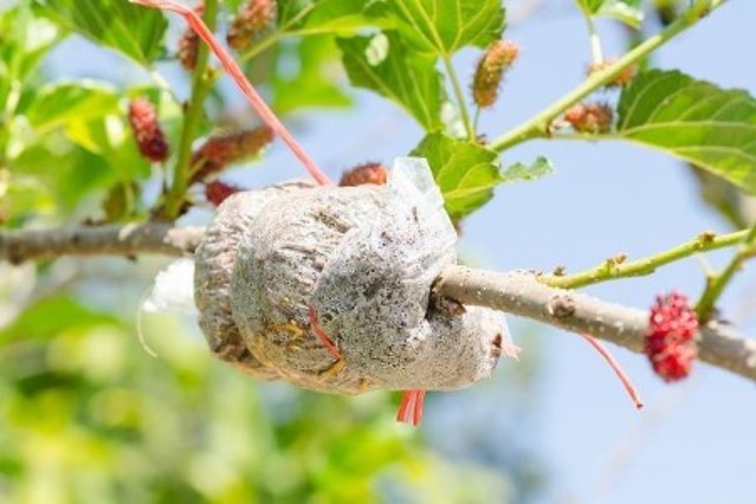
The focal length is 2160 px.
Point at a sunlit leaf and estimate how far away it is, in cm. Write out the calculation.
Position in the image: (397, 76)
Opposite edges: (340, 39), (441, 108)
Size in the image = √((441 - 340)² + (108 - 39)²) = 122 px
True size ≈ 4.1 cm
Distance = focal length × true size / size in the image = 2160 × 4.1 / 122 = 72.6 cm
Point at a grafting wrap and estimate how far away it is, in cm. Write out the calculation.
Position in the image: (343, 286)
Opposite edges: (199, 256), (501, 323)
Size in the image = √((501 - 199)² + (323 - 256)²) = 309 px
True size ≈ 8.4 cm
Distance = focal length × true size / size in the image = 2160 × 8.4 / 309 = 58.7 cm
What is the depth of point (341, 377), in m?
0.60
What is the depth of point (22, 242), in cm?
78.1
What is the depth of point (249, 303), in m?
0.61
